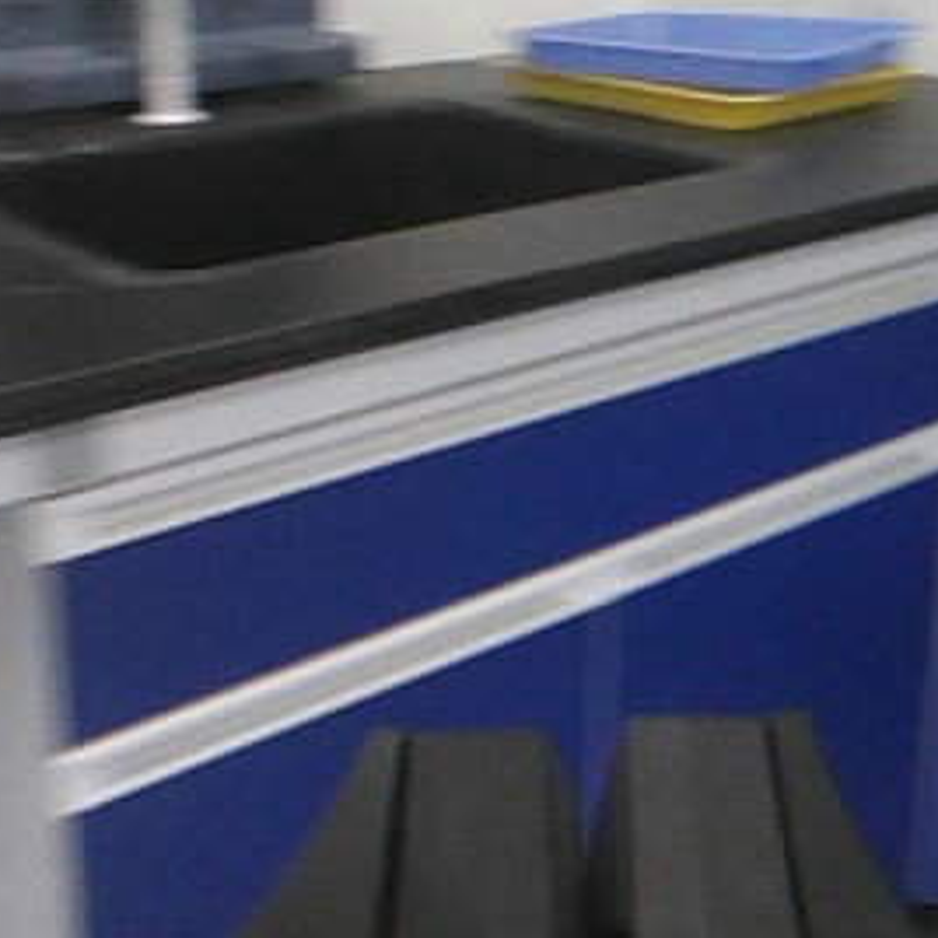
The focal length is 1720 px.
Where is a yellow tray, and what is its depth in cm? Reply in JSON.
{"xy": [736, 110], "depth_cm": 142.8}
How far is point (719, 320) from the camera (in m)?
1.176
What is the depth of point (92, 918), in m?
0.973
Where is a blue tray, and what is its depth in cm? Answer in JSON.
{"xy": [852, 47], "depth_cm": 145.8}
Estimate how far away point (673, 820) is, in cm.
10.3
